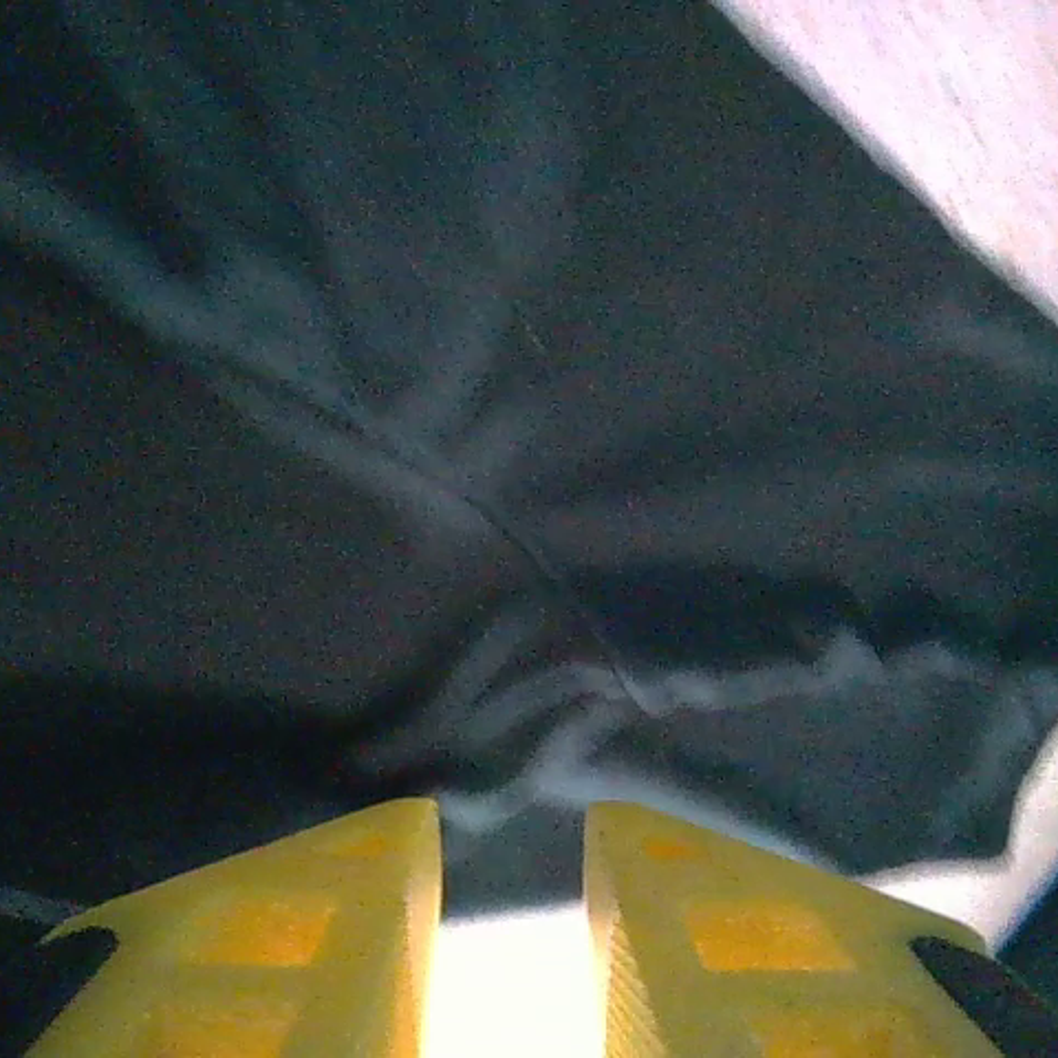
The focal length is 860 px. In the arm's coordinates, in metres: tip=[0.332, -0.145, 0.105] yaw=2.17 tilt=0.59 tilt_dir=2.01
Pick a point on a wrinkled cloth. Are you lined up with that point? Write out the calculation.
Wrinkled cloth: at (457, 331)
Going straight down, the gripper lands at: (250, 504)
Error right in the image ≈ 0.045 m
Error up in the image ≈ 0.023 m
Image right, in the arm's axes = (cos(yaw), sin(yaw)) = (cos(2.17), sin(2.17)) = (-0.564, 0.826)
Image up, in the arm's axes = (-sin(yaw), cos(yaw)) = (-0.826, -0.564)
Move = error right × image right + error up × image up = 0.045 × (-0.564, 0.826) + 0.023 × (-0.826, -0.564) = (-0.044, 0.024) m
Target = tip + move = (0.332, -0.145) + (-0.044, 0.024) = (0.288, -0.121) m
Length of the move = √((-0.044)² + 0.024²) = 0.050 m
Lined up (within 0.02 m)? 0.050 ≥ 0.02, so no
